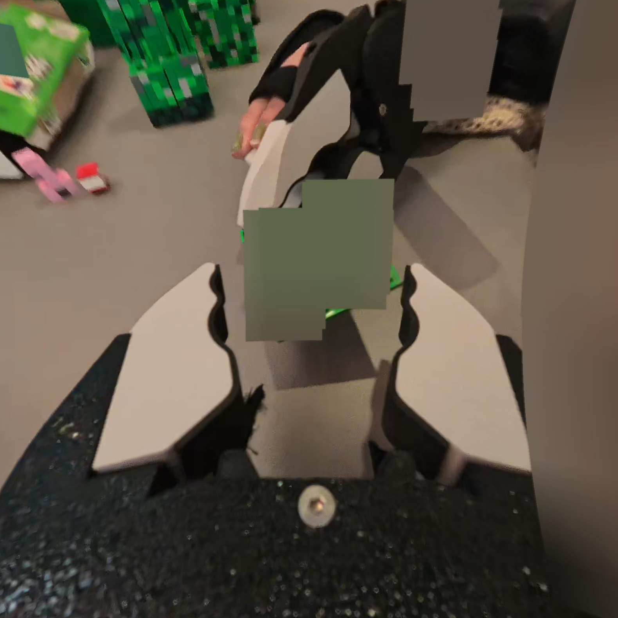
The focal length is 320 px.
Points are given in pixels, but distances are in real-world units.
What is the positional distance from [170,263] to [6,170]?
8.04 inches

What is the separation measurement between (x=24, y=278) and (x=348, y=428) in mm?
254

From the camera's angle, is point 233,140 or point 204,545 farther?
point 233,140

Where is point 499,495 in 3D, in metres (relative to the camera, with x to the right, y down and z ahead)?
(0.033, 0.032, 0.057)

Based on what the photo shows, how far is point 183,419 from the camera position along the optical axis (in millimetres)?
69

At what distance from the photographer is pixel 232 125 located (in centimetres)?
31.2

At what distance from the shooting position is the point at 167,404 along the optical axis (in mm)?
71

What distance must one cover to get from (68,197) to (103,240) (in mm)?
77

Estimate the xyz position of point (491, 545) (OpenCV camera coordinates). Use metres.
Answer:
(0.026, 0.034, 0.048)

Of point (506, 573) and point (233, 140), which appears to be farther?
point (233, 140)

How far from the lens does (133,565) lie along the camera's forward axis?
0.152ft

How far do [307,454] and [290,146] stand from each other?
0.151 metres

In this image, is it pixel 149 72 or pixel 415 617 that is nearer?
pixel 415 617

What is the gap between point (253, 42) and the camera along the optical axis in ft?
1.181

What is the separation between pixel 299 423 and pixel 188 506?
0.120m

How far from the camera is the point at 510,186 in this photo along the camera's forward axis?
0.772 ft

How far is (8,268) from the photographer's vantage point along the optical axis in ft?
0.793

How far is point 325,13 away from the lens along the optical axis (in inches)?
6.42

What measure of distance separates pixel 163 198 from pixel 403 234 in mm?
200

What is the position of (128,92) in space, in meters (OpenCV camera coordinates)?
(-0.218, -0.265, 0.367)

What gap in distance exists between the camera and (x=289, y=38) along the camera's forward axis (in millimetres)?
185
